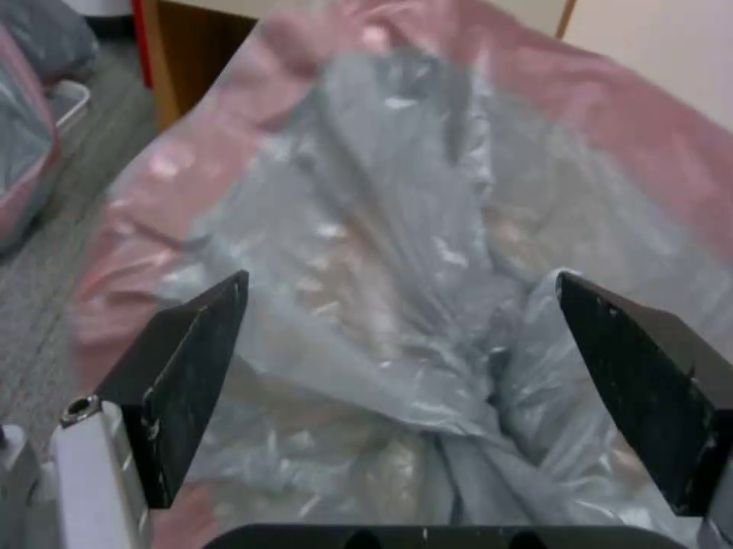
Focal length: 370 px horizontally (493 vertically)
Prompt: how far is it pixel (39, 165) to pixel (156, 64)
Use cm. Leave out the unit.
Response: 24.9

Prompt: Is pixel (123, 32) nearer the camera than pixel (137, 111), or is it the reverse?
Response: pixel (137, 111)

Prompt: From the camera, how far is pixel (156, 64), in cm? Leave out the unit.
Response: 34.6

